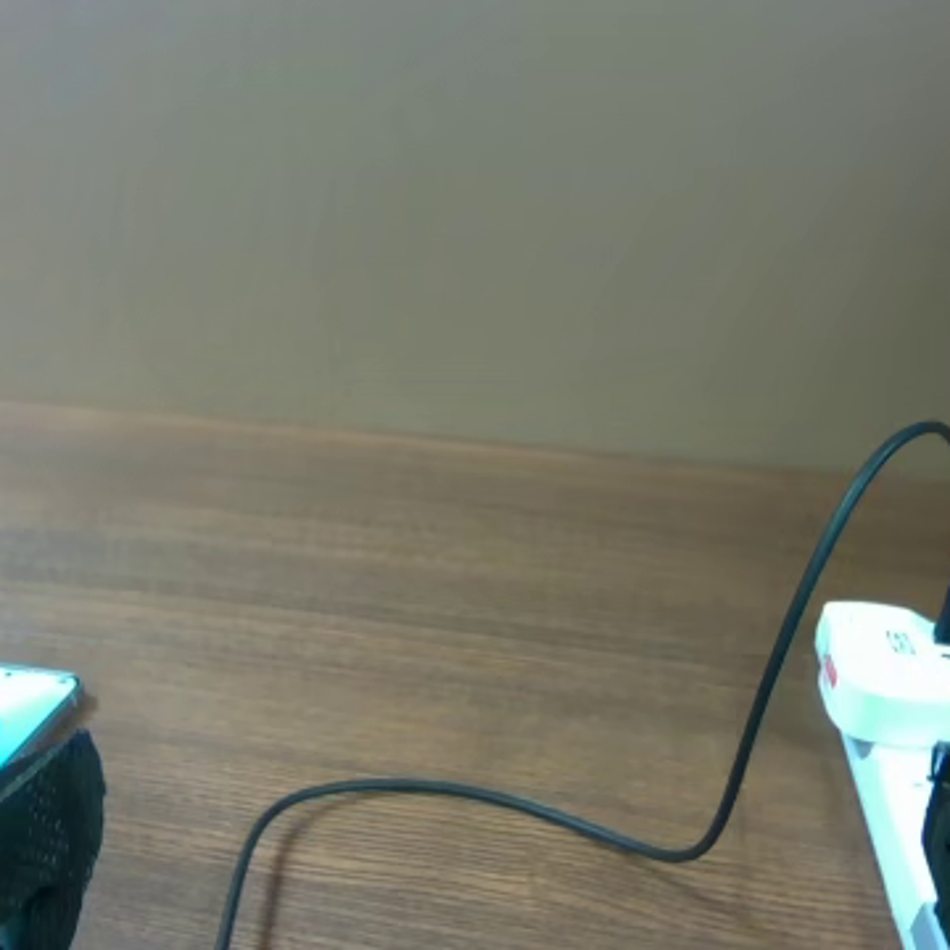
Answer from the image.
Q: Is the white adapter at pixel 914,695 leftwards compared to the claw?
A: nope
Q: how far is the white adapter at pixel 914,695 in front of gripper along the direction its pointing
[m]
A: 0.192 m
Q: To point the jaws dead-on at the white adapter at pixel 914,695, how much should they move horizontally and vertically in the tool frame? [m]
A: 0.152 m right / 0.143 m down
